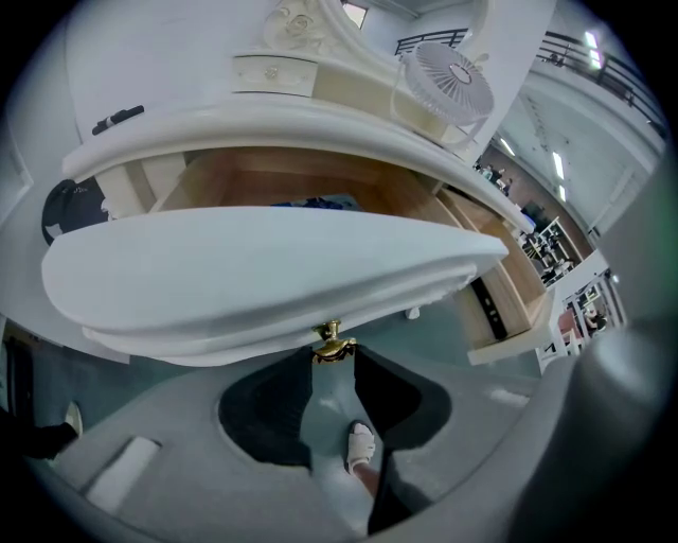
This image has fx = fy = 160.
**How far into the scene is the brass knob, counting from the camera?**
Approximately 10 centimetres.

**Give me the depth of pixel (371, 267).**
Approximately 8 centimetres.

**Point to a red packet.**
I can't tell, because I don't see any red packet.

**depth from camera for pixel (331, 355)**
Approximately 10 centimetres.

